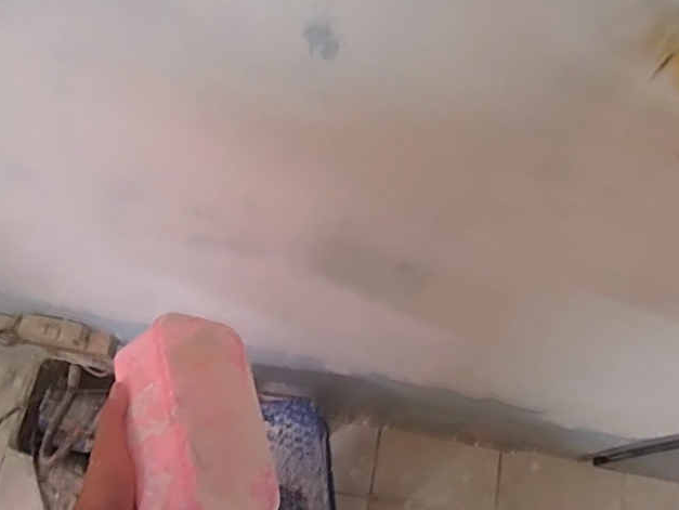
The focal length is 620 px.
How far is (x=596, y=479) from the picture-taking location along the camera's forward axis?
1459mm

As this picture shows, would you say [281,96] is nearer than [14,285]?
Yes

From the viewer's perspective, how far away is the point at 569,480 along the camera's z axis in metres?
1.470

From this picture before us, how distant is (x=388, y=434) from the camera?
57.96 inches

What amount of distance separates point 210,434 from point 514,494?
3.701ft

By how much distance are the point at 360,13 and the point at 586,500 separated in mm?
1434

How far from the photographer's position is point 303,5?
0.370 metres

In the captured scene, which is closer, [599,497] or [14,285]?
[14,285]

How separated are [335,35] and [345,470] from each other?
49.77 inches

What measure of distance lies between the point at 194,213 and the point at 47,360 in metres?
1.019

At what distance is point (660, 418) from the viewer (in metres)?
1.070

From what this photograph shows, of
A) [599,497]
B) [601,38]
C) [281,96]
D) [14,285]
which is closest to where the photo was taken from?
[601,38]

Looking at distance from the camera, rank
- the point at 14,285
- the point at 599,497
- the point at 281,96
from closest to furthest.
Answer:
the point at 281,96
the point at 14,285
the point at 599,497

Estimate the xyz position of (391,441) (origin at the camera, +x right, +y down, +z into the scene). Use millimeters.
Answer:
(121, 455, 1468)

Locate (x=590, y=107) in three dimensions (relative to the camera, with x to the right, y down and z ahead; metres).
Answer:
(0.157, -0.091, 0.419)

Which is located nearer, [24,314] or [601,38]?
[601,38]

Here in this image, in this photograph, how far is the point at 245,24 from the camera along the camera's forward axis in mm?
385

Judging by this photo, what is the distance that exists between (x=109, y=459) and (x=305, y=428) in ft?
1.931

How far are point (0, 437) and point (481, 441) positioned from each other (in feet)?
3.699

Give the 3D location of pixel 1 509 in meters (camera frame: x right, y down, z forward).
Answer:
(-0.781, 0.588, 1.314)

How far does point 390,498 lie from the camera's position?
142.0 cm

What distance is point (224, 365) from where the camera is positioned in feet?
1.911

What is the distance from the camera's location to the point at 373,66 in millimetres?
415
